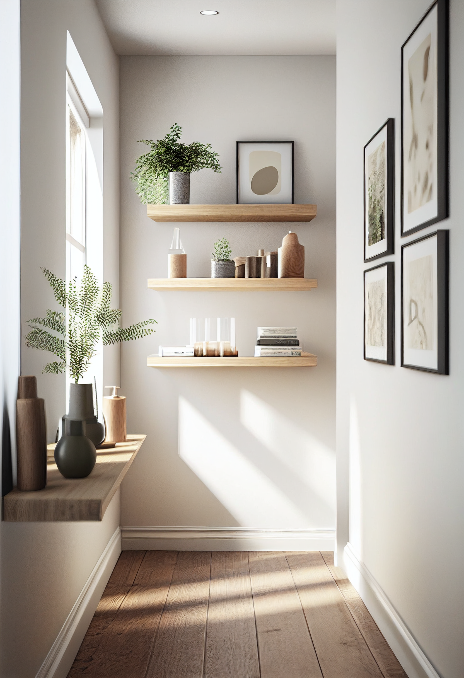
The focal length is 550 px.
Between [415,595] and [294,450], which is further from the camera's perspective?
[294,450]

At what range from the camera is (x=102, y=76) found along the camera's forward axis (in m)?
2.73

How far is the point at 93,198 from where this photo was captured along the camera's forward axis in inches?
109

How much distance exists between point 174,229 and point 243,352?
2.64ft

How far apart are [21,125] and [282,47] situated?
2.04m

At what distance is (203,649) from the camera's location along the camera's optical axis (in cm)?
211

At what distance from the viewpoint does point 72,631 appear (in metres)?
2.01

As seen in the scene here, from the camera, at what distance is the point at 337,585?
2.66 m

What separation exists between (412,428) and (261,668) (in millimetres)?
1040

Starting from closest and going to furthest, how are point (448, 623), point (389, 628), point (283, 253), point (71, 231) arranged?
point (448, 623)
point (389, 628)
point (71, 231)
point (283, 253)

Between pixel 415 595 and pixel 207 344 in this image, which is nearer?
pixel 415 595

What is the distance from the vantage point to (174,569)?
9.42ft

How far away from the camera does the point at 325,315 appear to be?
3.19m

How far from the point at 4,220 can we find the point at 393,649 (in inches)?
78.5

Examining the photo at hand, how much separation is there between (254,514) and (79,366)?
73.3 inches

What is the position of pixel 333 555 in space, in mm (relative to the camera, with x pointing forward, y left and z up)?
(3033, -564, -1197)

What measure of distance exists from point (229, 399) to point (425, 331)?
5.46 feet

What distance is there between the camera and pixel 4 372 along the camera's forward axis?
1416 millimetres

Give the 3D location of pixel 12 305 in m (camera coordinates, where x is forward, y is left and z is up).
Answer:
(1.49, 0.60, 0.09)

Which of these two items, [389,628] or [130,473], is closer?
[389,628]

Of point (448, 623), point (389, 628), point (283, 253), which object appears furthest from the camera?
point (283, 253)

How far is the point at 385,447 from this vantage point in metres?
2.14

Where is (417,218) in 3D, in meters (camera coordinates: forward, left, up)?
(1.76, -0.59, 0.38)
